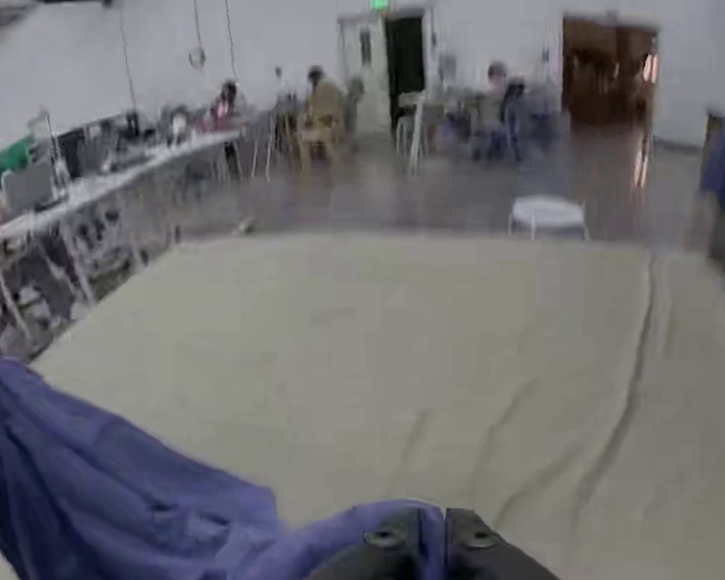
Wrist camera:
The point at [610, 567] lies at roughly 0.373 m from the camera.
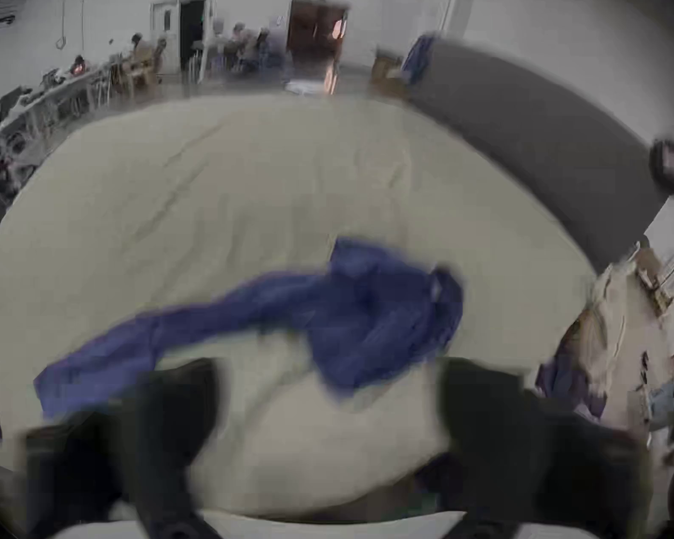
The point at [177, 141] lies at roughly 0.543 m from the camera.
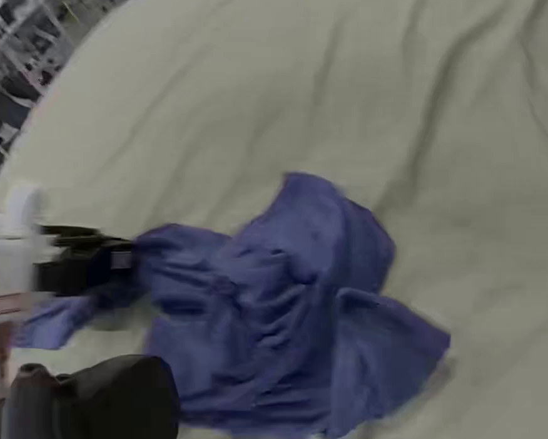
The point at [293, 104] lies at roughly 0.421 m from the camera.
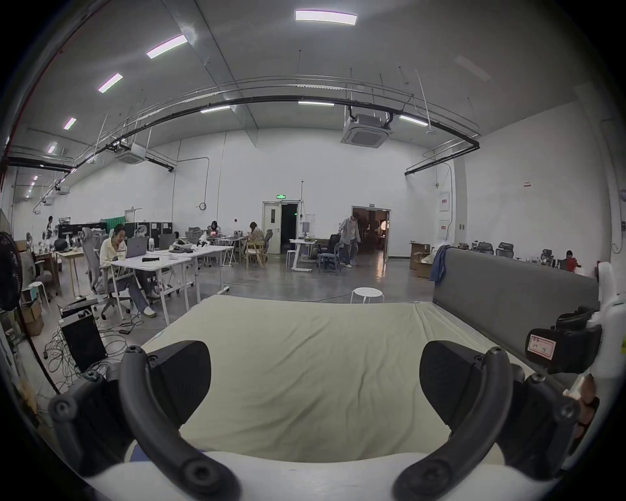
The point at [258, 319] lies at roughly 1.129 m from the camera.
